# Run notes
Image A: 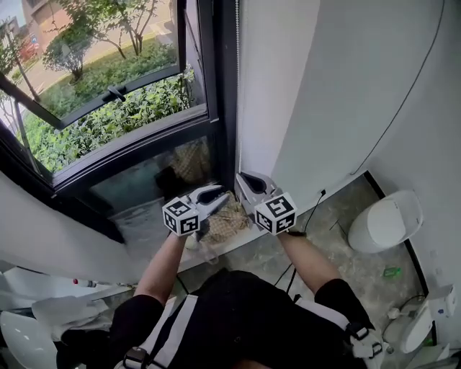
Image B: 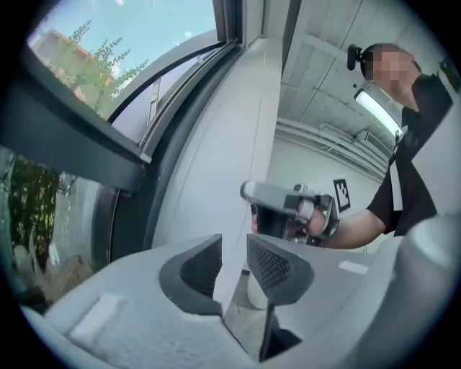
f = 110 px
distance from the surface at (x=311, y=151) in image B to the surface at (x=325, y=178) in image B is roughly 0.599 meters
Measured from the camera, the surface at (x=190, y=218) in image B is 0.237 meters away.
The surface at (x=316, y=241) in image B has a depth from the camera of 0.127 meters.
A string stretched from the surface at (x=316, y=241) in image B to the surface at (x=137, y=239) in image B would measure 0.366 meters.
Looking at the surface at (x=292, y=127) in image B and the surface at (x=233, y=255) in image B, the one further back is the surface at (x=292, y=127) in image B.
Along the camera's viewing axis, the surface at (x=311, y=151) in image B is 1.819 meters out.
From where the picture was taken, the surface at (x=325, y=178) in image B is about 1.714 meters away.
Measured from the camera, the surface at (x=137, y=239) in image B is 0.200 meters away.
